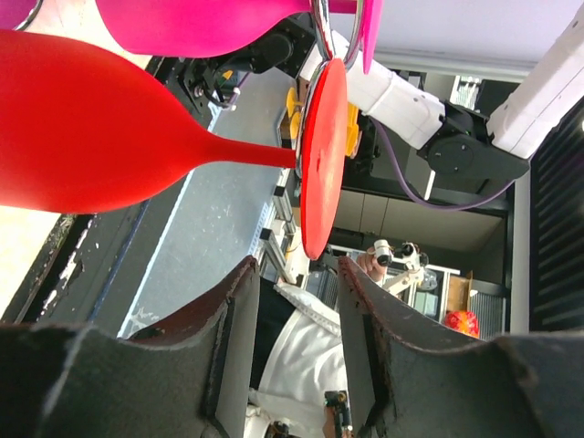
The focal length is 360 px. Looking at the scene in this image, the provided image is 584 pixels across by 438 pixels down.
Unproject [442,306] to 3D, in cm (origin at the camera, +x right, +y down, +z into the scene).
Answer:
(156.3, 93.0, 381.4)

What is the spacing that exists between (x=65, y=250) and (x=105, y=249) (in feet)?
0.157

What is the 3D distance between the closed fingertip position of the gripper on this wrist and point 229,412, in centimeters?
7.2

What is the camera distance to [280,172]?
3.161ft

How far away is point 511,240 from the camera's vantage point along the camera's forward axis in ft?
13.036

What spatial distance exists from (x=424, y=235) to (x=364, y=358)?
4807 mm

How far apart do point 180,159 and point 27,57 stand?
6.7cm

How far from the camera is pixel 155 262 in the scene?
18.03 inches

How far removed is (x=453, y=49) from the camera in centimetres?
76.1

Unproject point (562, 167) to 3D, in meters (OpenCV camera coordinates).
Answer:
(2.824, -0.554, 3.744)

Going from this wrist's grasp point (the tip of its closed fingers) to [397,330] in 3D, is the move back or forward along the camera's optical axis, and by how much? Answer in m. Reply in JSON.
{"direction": "back", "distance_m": 0.075}

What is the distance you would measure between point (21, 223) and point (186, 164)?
8.25 inches

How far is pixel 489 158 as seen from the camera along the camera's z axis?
0.449m

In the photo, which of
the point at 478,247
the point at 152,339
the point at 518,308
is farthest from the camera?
the point at 478,247

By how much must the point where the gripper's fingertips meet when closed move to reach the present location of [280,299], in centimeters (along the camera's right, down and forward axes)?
(-5.0, 22.5, 93.8)

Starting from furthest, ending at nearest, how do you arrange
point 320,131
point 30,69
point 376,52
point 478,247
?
point 478,247, point 376,52, point 30,69, point 320,131

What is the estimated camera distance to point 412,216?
440.7 centimetres

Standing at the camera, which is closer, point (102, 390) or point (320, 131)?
point (102, 390)

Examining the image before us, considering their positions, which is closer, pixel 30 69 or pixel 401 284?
pixel 30 69

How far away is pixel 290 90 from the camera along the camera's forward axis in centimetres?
89.7

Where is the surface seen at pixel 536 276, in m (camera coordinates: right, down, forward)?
(2.539, 0.598, 3.742)

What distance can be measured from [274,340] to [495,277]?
151.27 inches

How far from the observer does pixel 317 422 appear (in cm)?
102.1

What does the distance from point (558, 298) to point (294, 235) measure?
338.6cm

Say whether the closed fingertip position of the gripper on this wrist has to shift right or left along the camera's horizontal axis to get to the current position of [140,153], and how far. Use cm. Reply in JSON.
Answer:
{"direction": "left", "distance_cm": 6.5}

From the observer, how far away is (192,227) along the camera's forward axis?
537 millimetres

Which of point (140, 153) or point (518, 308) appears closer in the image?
point (140, 153)
